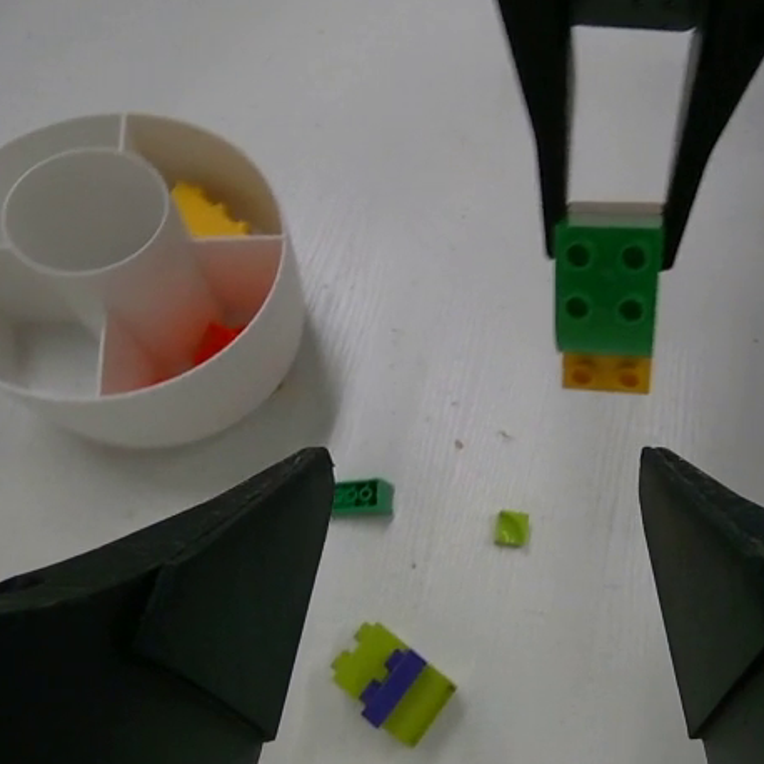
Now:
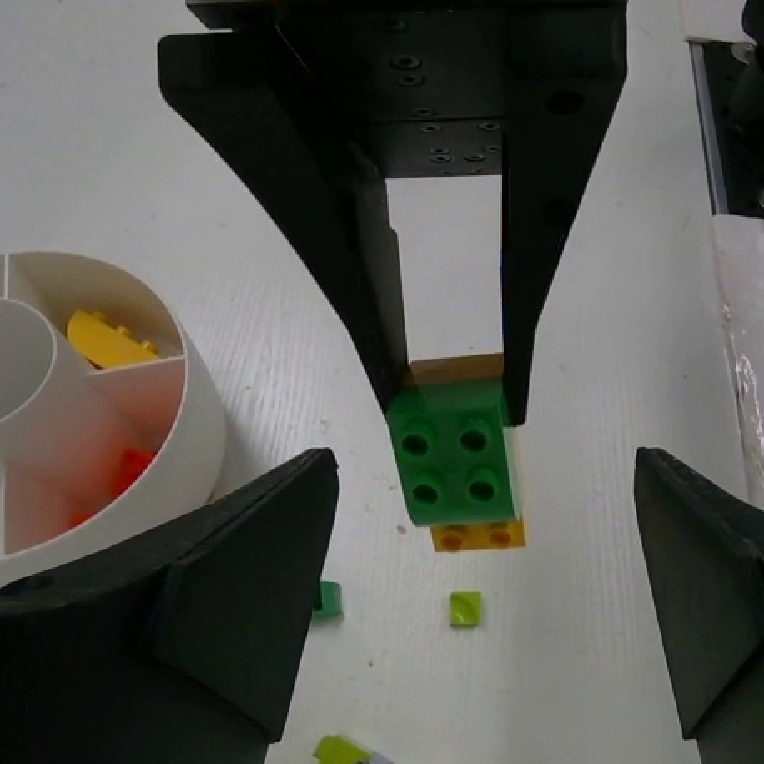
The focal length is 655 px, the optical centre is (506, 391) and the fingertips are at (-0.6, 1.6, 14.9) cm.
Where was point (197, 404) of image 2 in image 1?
[287, 286]
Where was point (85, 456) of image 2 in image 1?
[174, 319]
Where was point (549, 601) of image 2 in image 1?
[593, 534]
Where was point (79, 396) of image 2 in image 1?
[177, 258]
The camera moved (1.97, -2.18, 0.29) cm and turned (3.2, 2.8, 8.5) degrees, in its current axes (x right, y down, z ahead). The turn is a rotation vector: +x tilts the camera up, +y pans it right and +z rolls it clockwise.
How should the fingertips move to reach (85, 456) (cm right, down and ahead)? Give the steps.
Match in image 1: (174, 319)
Lens distortion: small
Without the rotation = (174, 319) rotated by (-3.2, -2.8, -8.5) degrees = (129, 408)
Disparity in y = 408 − 456 = -48 px
Pixels from centre = 408 − 391 = 17 px
Depth = (focal length × move down − pixels from centre × move ahead) ÷ disparity = (655 × (-2.18) − 17 × 0.29) ÷ (-48) = (-1427.9 − 4.93) ÷ (-48) = -1432.83 ÷ (-48) = 29.9 cm
Right of the camera ≈ -19.5 cm
Down from the camera ≈ 3.0 cm
Offset = (right, down, depth) − fingertips = (-19.5, 3.0, 29.9) − (-0.6, 1.6, 14.9) = (-18.9, 1.4, 15.0) cm
Between the fingers? no
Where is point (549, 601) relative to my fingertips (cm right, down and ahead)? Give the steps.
Match in image 1: (593, 534)
Lens distortion: small
Without the rotation = (593, 534) rotated by (-3.2, -2.8, -8.5) degrees = (585, 559)
Disparity in y = 559 − 601 = -42 px
Pixels from centre = 559 − 391 = 168 px
Depth = (focal length × move down − pixels from centre × move ahead) ÷ disparity = (655 × (-2.18) − 168 × 0.29) ÷ (-42) = (-1427.9 − 48.72) ÷ (-42) = -1476.62 ÷ (-42) = 35.2 cm
Right of the camera = (x − centre x) × depth ÷ focal length = (549 − 506) × 35.2 ÷ 655 = 2.3 cm
Down from the camera = (y − centre y) × depth ÷ focal length = (601 − 391) × 35.2 ÷ 655 = 11.3 cm
Offset = (right, down, depth) − fingertips = (2.3, 11.3, 35.2) − (-0.6, 1.6, 14.9) = (2.9, 9.7, 20.3) cm
Between the fingers? no
